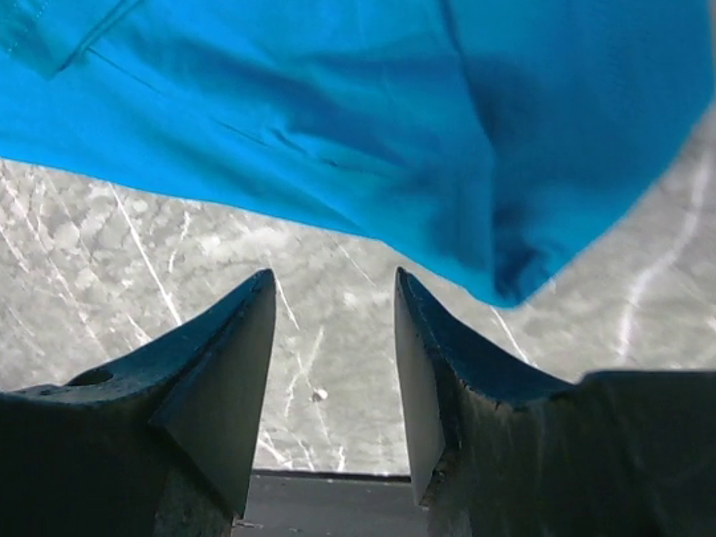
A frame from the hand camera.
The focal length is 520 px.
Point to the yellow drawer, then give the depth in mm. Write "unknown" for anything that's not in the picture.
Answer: unknown
How far are the pincers' tips from the shirt at pixel (316, 35)? (Unit: mm) A rough figure will do. Write "unknown" for anything that's not in the picture.
Answer: 76
